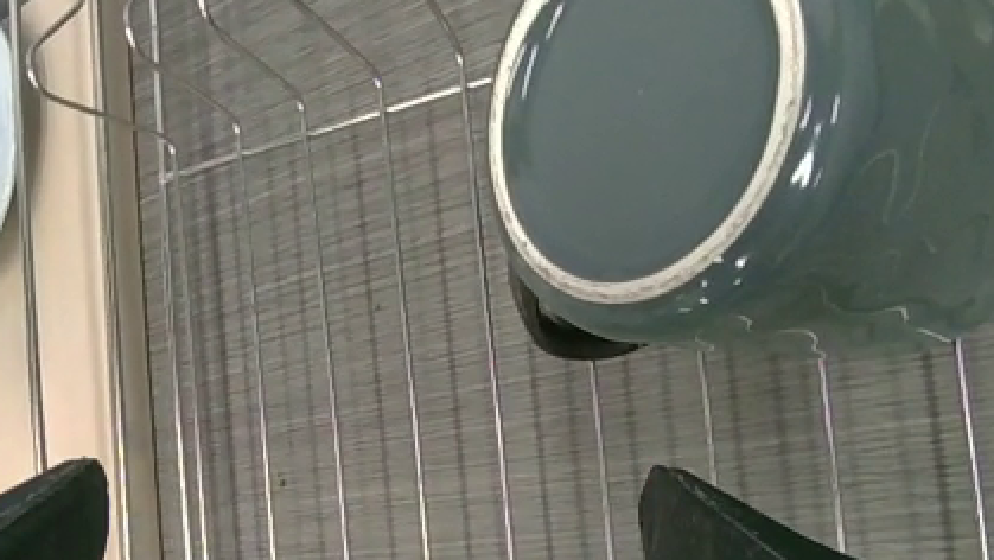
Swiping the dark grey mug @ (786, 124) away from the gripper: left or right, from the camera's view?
Right
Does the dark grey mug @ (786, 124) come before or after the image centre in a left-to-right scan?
After
